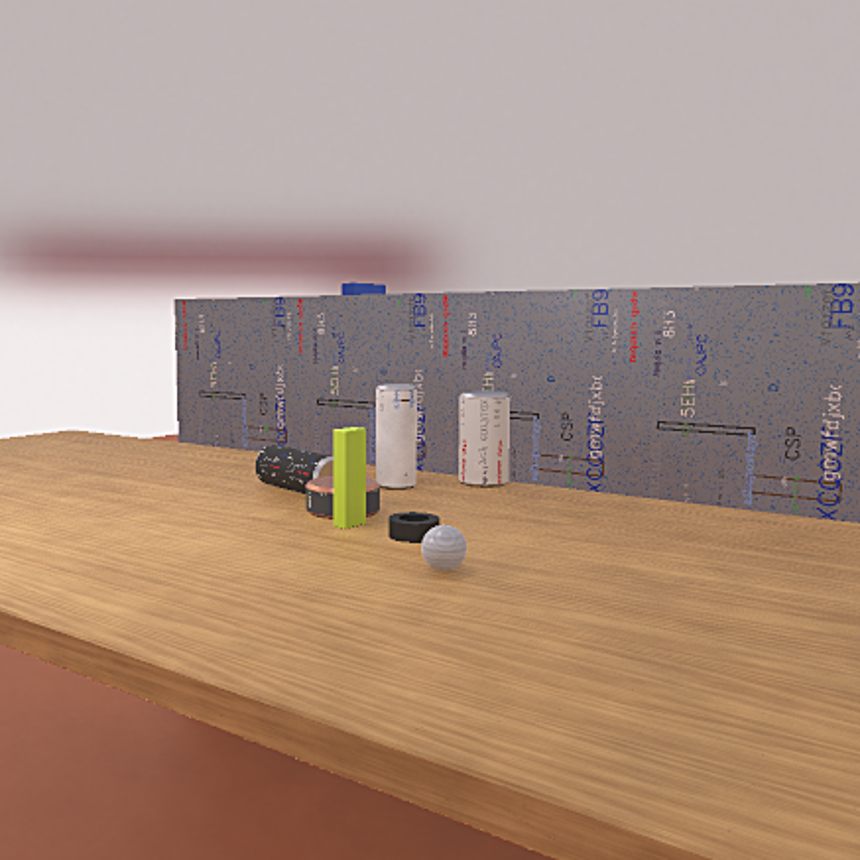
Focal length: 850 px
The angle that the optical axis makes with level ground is 7 degrees.
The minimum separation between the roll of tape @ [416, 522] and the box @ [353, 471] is 4.4 cm.
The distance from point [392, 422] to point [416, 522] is 26.0 cm.
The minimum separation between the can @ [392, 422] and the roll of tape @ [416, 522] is 20.4 cm.
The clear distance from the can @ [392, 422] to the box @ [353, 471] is 17.5 cm.
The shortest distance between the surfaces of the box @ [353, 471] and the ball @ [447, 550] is 15.0 cm.
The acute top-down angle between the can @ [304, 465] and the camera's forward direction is 45 degrees.
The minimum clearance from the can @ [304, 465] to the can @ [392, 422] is 6.2 cm.
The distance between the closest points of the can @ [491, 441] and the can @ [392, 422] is 6.0 cm.
